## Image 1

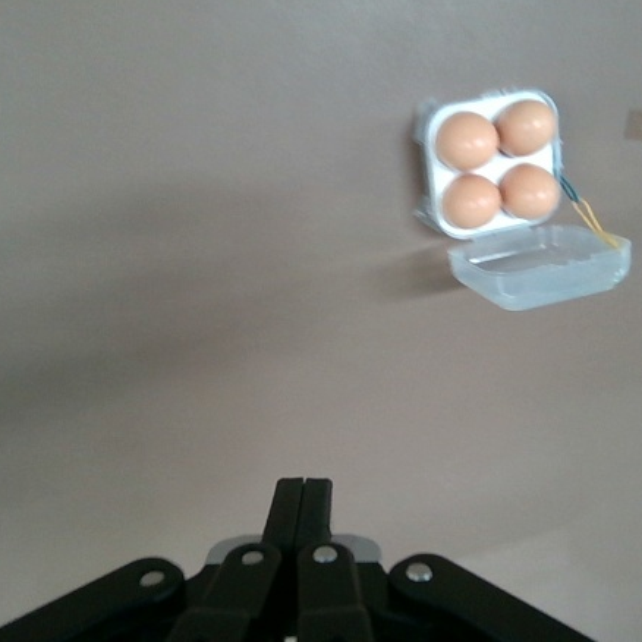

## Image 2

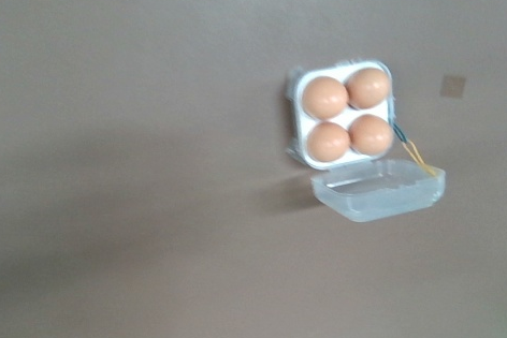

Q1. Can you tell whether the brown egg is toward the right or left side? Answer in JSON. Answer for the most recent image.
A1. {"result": "right"}

